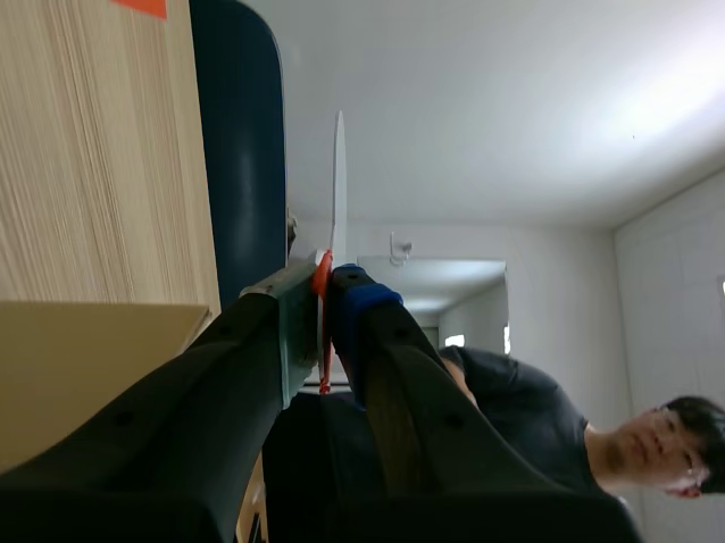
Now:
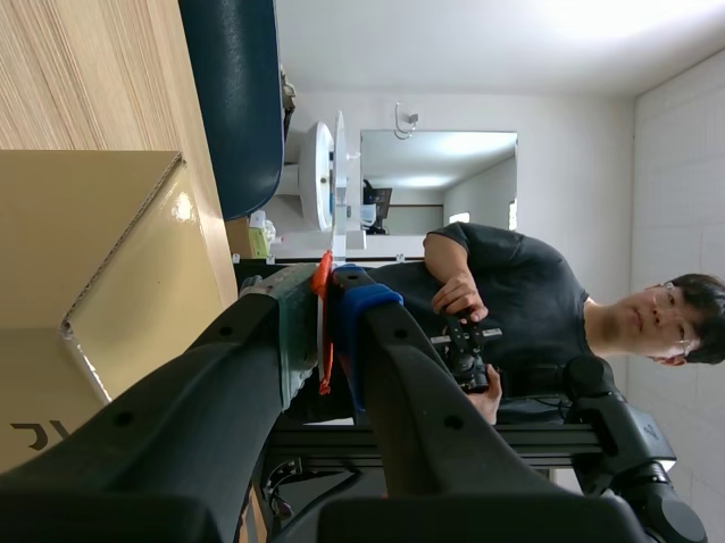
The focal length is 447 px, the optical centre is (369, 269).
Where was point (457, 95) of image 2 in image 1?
[448, 227]
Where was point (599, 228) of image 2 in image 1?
[594, 353]
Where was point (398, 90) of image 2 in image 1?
[393, 221]
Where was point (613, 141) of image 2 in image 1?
[597, 269]
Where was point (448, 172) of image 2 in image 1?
[442, 296]
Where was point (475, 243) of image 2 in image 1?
[472, 367]
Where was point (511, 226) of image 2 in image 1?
[506, 349]
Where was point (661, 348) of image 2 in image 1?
[671, 479]
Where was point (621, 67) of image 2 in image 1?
[596, 204]
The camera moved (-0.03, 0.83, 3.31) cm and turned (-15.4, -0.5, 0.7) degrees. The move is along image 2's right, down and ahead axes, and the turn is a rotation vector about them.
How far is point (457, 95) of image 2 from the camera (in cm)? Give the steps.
Match in image 1: (448, 227)
Lens distortion: small
With the camera's turn undone = (448, 227) rotated by (15.4, 0.5, -0.7) degrees = (456, 98)
Parallax in y = 98 - 95 = 3 px, too small to triangulate
Depth by eye ~ 252.8 cm
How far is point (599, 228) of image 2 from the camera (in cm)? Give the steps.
Match in image 1: (594, 353)
Lens distortion: small
With the camera's turn undone = (594, 353) rotated by (15.4, 0.5, -0.7) degrees = (596, 229)
Parallax in x = 596 - 599 = -3 px, too small to triangulate
Depth by eye ~ 254.1 cm
